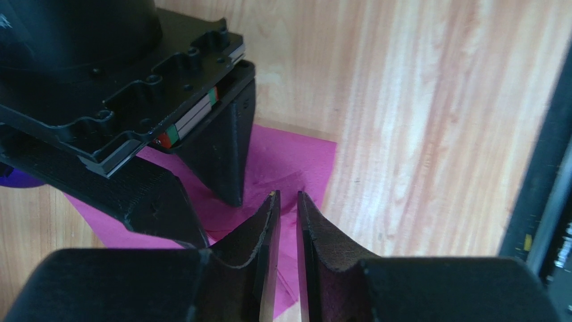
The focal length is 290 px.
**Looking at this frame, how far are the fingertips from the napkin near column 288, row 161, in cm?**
Close to 3.6 centimetres.

